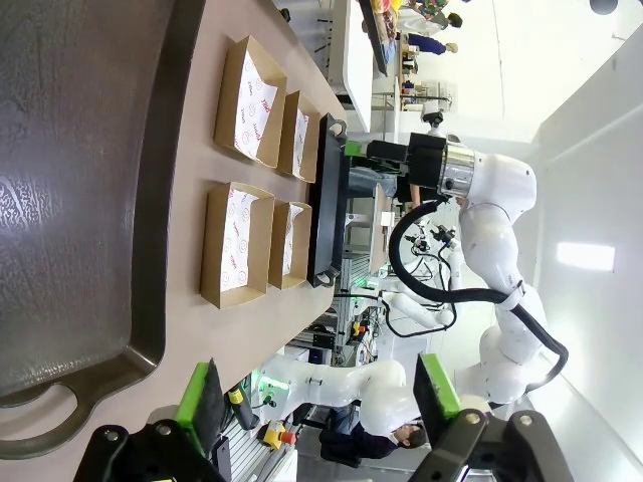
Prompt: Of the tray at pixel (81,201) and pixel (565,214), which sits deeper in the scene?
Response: pixel (565,214)

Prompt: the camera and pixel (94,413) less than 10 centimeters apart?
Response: no

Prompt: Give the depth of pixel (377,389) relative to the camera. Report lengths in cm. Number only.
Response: 90.6

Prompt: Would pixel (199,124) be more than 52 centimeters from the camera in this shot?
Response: no

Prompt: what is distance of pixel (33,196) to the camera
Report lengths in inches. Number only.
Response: 7.1

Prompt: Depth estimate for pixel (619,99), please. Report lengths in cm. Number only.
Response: 207.3

